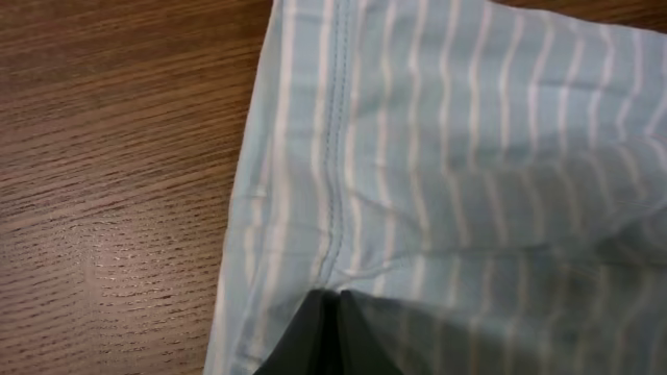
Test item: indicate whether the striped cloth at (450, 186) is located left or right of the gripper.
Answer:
right
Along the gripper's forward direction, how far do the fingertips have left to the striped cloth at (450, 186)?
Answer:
26 mm
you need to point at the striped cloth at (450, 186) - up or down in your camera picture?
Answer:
up
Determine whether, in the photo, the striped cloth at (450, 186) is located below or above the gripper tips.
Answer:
above
